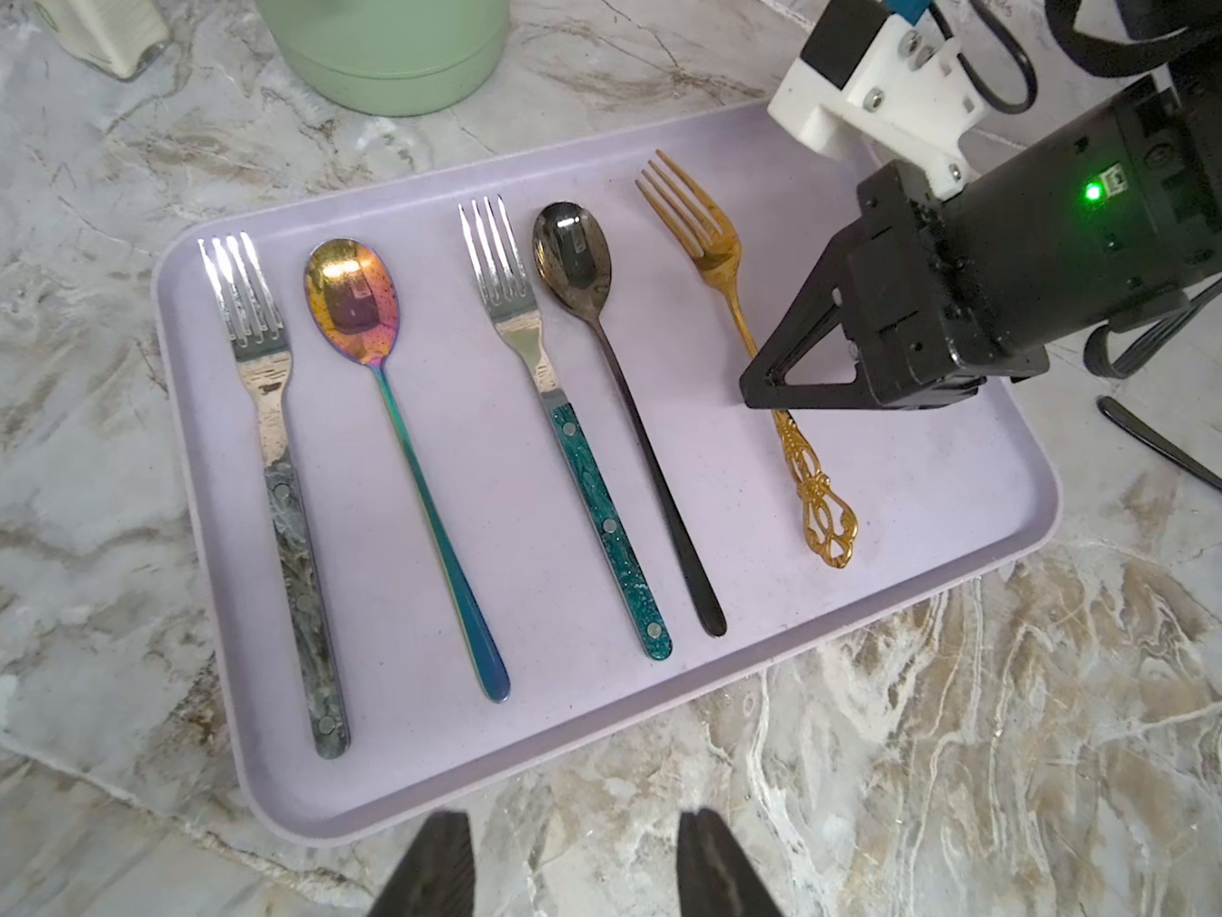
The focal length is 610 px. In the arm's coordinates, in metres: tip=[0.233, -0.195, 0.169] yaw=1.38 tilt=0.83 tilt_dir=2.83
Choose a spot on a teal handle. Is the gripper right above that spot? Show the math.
Teal handle: pixel (644, 614)
Where the gripper would land: (538, 770)
Offset right in the image ≈ 0.043 m
Offset up in the image ≈ 0.056 m
Image right, in the arm's axes = (cos(yaw), sin(yaw)) = (cos(1.38), sin(1.38)) = (0.190, 0.982)
Image up, in the arm's axes = (-sin(yaw), cos(yaw)) = (-0.982, 0.190)
Move = offset right × image right + offset up × image up = 0.043 × (0.190, 0.982) + 0.056 × (-0.982, 0.190) = (-0.047, 0.053) m
New position = tip + move = (0.233, -0.195) + (-0.047, 0.053) = (0.186, -0.142) m
Distance to move = √((-0.047)² + 0.053²) = 0.071 m
Lined up (within 0.02 m)? 0.071 ≥ 0.02, so no
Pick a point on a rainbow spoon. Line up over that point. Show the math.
Rainbow spoon: pixel (350, 290)
Where the gripper would land: (538, 770)
Offset right in the image ≈ -0.089 m
Offset up in the image ≈ 0.188 m
Image right, in the arm's axes = (cos(yaw), sin(yaw)) = (cos(1.38), sin(1.38)) = (0.190, 0.982)
Image up, in the arm's axes = (-sin(yaw), cos(yaw)) = (-0.982, 0.190)
Move = offset right × image right + offset up × image up = -0.089 × (0.190, 0.982) + 0.188 × (-0.982, 0.190) = (-0.202, -0.052) m
New position = tip + move = (0.233, -0.195) + (-0.202, -0.052) = (0.031, -0.247) m
Distance to move = √((-0.202)² + (-0.052)²) = 0.209 m
Lined up before moving (within 0.02 m)? 0.209 ≥ 0.02, so no
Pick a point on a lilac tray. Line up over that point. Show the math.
Lilac tray: pixel (946, 478)
Where the gripper would land: (538, 770)
Offset right in the image ≈ 0.198 m
Offset up in the image ≈ 0.121 m
Image right, in the arm's axes = (cos(yaw), sin(yaw)) = (cos(1.38), sin(1.38)) = (0.190, 0.982)
Image up, in the arm's axes = (-sin(yaw), cos(yaw)) = (-0.982, 0.190)
Move = offset right × image right + offset up × image up = 0.198 × (0.190, 0.982) + 0.121 × (-0.982, 0.190) = (-0.081, 0.217) m
New position = tip + move = (0.233, -0.195) + (-0.081, 0.217) = (0.152, 0.022) m
Distance to move = √((-0.081)² + 0.217²) = 0.232 m
Lined up before moving (within 0.02 m)? 0.232 ≥ 0.02, so no
